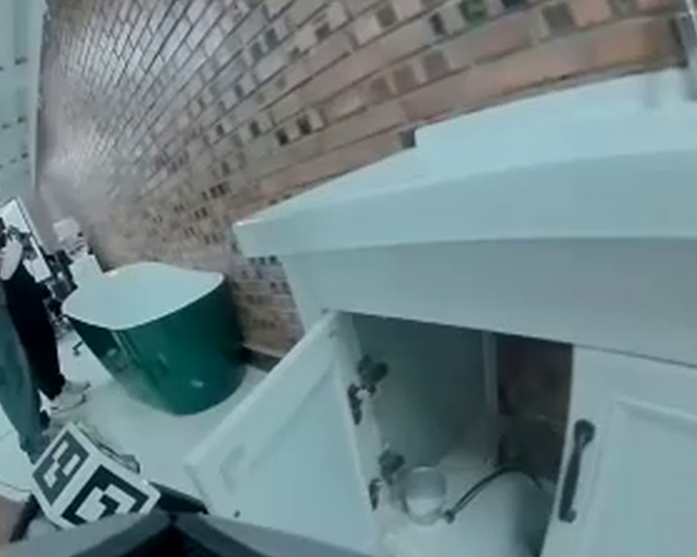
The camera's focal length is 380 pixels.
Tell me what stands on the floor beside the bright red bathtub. The bathtub is green on the outside, not red.
How far into the scene is the surface at (116, 408), counting from the camera? Roughly is fine. 175cm
Can you see whether the surface at (296, 18) or the surface at (53, 111) is farther from the camera? The surface at (53, 111)
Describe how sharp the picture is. Soft and somewhat blurry
More than 200cm between the camera and the open cabinet @ (463, 433)? (yes/no) No
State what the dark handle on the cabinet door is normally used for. It is used to pull the cabinet door open or push it closed.
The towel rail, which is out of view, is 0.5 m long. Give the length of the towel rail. 0.5 m
